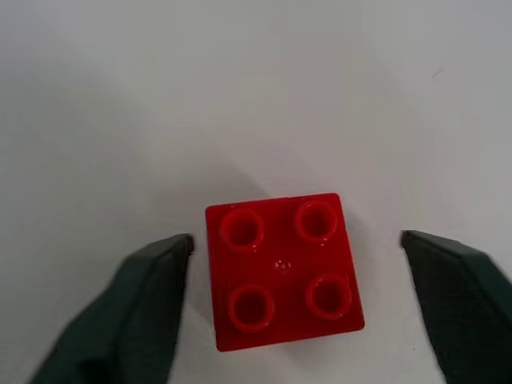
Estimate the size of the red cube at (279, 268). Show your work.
True size ≈ 3.6 cm
Endpoints: (269, 198), (291, 341)
Apparent size = √((291 - 269)² + (341 - 198)²) = 145 px
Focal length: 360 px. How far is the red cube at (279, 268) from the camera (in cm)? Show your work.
Distance = focal length · true size / apparent size = 360 · 3.6 / 145 = 8.9 cm
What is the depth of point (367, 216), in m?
0.119
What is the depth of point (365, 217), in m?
0.119
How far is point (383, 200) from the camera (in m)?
0.122
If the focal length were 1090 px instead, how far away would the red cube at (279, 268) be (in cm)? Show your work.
Distance = focal length · true size / apparent size = 1090 · 3.6 / 145 = 27.1 cm
